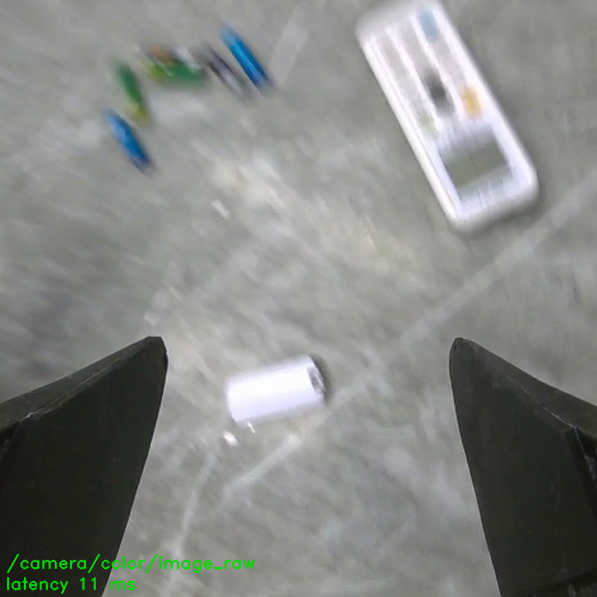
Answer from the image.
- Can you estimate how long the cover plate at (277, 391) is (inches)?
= 2.6
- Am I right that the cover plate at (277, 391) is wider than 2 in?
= No
